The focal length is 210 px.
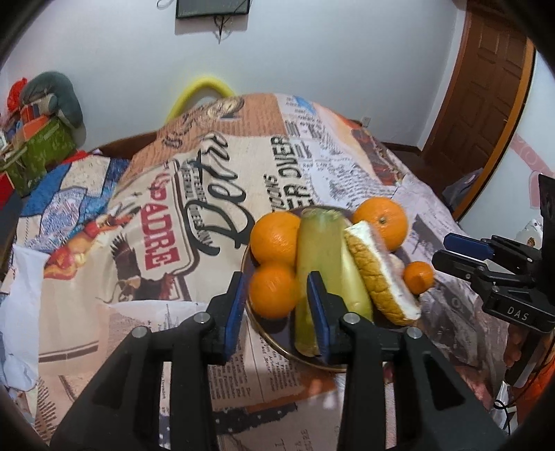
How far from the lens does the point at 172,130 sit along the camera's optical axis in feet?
1.513

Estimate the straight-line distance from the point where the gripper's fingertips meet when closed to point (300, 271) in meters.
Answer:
0.031

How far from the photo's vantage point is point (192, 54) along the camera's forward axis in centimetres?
86.3

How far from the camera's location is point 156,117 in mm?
1076

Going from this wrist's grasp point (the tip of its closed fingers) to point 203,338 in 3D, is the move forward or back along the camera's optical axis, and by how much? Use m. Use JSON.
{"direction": "back", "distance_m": 0.061}

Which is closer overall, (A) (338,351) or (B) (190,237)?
(A) (338,351)

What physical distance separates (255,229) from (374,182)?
0.274 metres

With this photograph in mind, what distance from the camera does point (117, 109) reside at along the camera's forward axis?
3.002 ft

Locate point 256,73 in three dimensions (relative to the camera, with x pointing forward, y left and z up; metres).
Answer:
(1.076, 0.137, 0.933)

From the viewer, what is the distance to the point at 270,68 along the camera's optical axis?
107.0cm

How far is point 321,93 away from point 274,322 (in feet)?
5.051

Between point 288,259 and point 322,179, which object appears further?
point 322,179

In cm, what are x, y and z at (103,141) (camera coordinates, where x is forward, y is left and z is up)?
(101.3, 120.6, 56.6)

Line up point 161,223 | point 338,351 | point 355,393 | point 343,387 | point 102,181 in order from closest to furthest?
point 355,393 → point 338,351 → point 343,387 → point 161,223 → point 102,181

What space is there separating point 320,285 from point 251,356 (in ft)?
0.332

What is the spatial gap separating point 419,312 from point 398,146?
221.0 cm

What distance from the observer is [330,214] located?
15.9 centimetres

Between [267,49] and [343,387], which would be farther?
[267,49]

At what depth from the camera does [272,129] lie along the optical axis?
423 millimetres

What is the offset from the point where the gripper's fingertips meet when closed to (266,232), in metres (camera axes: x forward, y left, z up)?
(0.053, 0.010, 0.028)

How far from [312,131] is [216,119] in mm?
221

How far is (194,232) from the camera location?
0.237m

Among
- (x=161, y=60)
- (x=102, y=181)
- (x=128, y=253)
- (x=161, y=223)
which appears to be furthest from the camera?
(x=161, y=60)

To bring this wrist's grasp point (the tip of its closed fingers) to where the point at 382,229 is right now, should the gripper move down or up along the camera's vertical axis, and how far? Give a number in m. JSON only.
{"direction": "up", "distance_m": 0.029}

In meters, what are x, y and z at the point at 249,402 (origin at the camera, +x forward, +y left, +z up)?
(0.120, 0.022, -0.137)

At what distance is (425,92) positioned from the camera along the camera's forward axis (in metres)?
1.380

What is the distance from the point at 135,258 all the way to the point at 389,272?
0.247 meters
